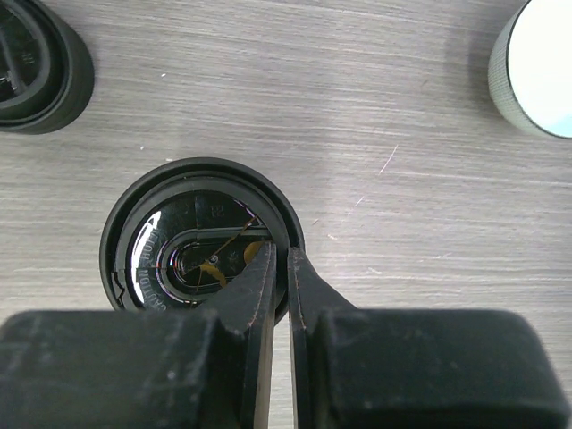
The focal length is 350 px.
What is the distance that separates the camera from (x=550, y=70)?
0.287m

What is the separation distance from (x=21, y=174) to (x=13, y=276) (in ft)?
0.249

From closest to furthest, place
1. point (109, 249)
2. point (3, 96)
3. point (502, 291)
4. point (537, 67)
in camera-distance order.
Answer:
point (109, 249), point (3, 96), point (537, 67), point (502, 291)

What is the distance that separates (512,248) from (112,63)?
37.2cm

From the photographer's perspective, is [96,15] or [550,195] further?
[550,195]

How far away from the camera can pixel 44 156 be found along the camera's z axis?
0.842 ft

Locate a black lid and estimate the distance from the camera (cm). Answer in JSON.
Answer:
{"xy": [201, 236], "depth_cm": 15.1}

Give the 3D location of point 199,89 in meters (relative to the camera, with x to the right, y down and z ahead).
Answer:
(-0.068, -0.096, 0.270)

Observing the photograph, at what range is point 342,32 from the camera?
0.932 feet

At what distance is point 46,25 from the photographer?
21.0 centimetres

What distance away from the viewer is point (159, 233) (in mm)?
147

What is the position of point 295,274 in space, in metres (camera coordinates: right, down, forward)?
(0.002, 0.019, 0.107)

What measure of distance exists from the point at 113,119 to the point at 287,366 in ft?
0.789

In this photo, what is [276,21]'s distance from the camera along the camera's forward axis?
27.6 cm

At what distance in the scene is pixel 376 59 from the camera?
28.9cm

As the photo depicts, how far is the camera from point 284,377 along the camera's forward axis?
0.292 meters

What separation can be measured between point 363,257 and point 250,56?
7.38 inches

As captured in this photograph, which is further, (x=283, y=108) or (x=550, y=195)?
(x=550, y=195)
